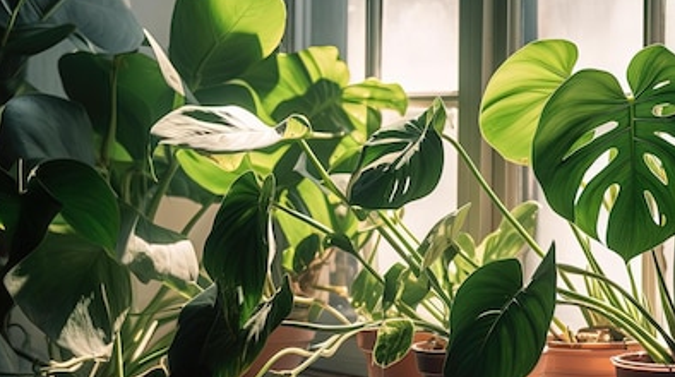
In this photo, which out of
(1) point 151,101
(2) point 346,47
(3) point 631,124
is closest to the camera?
(3) point 631,124

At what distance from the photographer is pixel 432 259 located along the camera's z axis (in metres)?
1.48

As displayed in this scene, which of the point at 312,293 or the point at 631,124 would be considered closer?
the point at 631,124

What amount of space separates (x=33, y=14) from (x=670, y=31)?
2.97 ft

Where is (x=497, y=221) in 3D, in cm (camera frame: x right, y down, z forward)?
(24, 5, 186)

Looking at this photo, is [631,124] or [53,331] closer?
[631,124]

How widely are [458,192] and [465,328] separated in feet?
2.31

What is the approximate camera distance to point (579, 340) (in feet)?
5.27

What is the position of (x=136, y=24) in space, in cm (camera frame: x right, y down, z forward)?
(-30, -24, 187)

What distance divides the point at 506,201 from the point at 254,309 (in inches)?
21.1

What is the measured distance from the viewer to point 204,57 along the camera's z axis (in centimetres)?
175

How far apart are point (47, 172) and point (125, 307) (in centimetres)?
25

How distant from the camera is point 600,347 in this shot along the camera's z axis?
155 cm

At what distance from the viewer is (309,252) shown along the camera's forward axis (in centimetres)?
173

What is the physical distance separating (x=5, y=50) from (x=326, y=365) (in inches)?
31.2

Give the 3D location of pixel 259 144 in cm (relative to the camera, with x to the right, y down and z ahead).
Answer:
(-8, -5, 134)

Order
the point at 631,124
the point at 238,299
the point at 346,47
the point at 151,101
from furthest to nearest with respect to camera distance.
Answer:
the point at 346,47
the point at 151,101
the point at 238,299
the point at 631,124

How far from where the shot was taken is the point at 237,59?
1766 millimetres

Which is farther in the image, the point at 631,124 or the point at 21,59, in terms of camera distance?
the point at 21,59

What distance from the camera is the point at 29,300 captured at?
1479 millimetres

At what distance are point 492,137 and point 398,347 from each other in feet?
0.89

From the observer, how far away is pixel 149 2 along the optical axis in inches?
83.5

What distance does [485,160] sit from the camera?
1853mm
